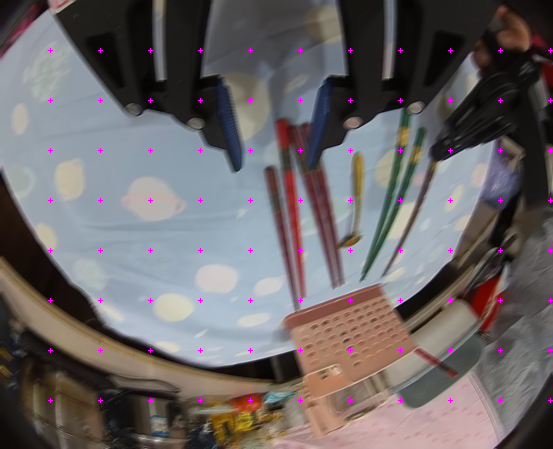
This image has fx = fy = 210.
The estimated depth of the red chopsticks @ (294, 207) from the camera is 18.5 cm.
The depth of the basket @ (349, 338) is 27.1 cm.
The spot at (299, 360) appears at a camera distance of 26.8 cm.
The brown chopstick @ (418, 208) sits 24.5 cm from the camera.
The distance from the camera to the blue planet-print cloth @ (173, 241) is 17.7 cm.
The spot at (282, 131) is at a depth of 14.2 cm.
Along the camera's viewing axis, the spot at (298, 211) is 19.4 cm out.
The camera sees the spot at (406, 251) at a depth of 30.6 cm.
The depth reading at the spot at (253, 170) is 15.9 cm.
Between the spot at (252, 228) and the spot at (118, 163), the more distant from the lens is the spot at (252, 228).
